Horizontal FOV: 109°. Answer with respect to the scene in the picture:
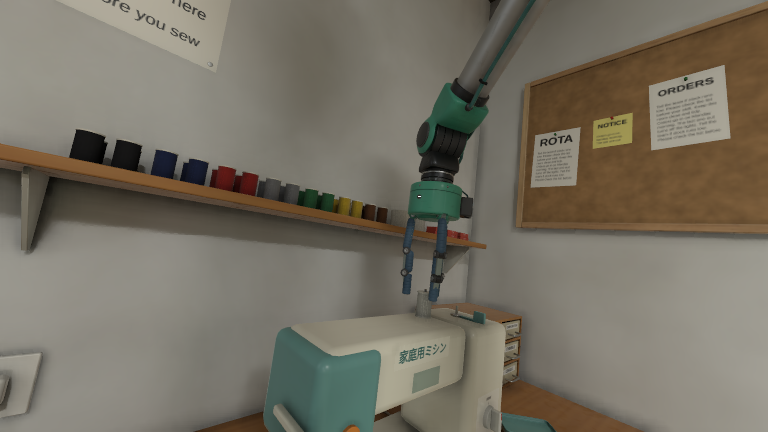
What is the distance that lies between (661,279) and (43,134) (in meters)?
1.376

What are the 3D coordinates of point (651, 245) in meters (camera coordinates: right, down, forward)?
(0.777, 0.086, 0.804)

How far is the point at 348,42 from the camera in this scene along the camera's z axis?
79.3 centimetres

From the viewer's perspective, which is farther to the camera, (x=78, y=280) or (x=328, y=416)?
(x=78, y=280)

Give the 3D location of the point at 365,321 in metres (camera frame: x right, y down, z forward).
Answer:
(-0.029, 0.164, 0.431)

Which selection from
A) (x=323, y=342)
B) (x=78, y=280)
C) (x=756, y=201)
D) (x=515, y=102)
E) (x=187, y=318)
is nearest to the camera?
(x=323, y=342)

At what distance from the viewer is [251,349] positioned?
61.3 cm

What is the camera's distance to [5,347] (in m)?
0.392

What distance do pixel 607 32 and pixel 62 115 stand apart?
1.485 m

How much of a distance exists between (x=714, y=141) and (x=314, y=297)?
1138 mm

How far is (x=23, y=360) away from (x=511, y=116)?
4.826 feet

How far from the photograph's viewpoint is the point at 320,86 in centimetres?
73.2

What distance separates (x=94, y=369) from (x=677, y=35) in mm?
1601

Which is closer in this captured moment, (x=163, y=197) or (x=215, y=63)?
(x=163, y=197)

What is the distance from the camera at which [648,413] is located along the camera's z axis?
0.752m

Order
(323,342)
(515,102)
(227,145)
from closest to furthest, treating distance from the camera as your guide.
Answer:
(323,342) < (227,145) < (515,102)

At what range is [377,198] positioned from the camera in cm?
86.4

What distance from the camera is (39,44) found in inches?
16.33

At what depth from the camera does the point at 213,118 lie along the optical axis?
1.858ft

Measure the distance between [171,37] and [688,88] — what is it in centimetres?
129.9

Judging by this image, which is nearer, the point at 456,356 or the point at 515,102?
the point at 456,356

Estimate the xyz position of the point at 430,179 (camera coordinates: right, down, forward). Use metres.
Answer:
(0.087, -0.069, 0.519)

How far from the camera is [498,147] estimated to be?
1.208 metres
